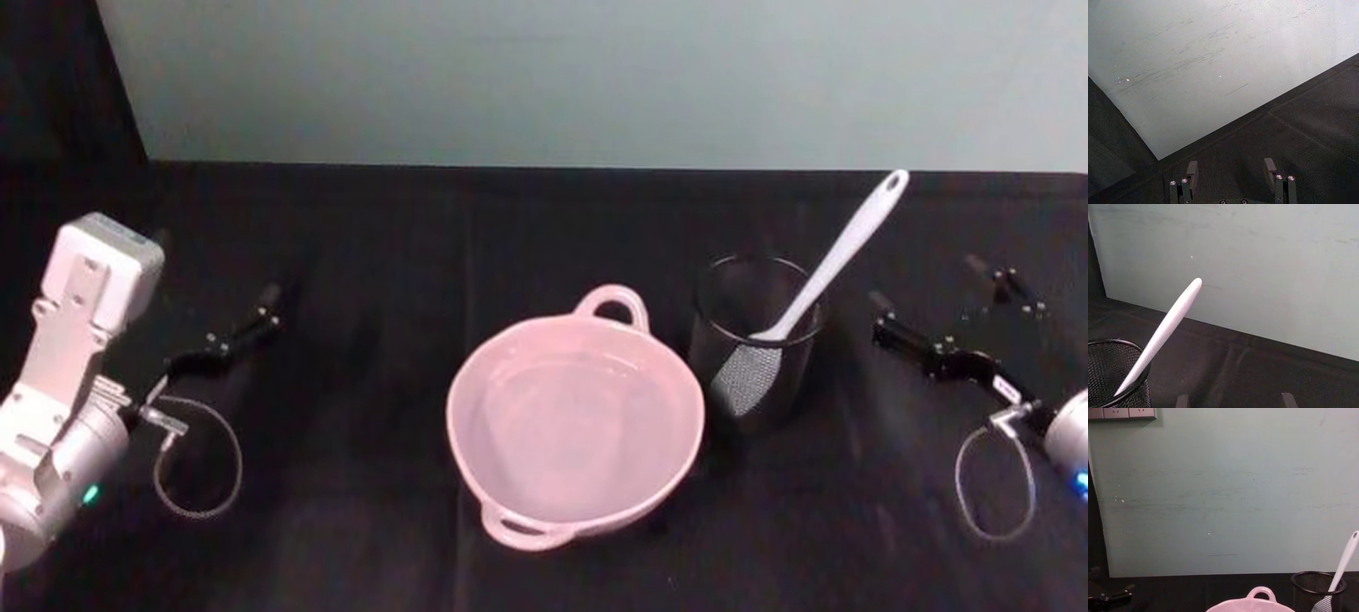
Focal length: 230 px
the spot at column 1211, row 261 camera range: 74 cm
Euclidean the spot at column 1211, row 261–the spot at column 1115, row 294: 50 cm
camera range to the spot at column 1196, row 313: 86 cm
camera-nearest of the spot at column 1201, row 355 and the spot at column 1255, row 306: The spot at column 1201, row 355
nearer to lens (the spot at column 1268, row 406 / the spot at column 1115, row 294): The spot at column 1268, row 406
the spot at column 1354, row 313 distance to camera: 65 cm
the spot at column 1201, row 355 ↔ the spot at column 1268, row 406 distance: 13 cm
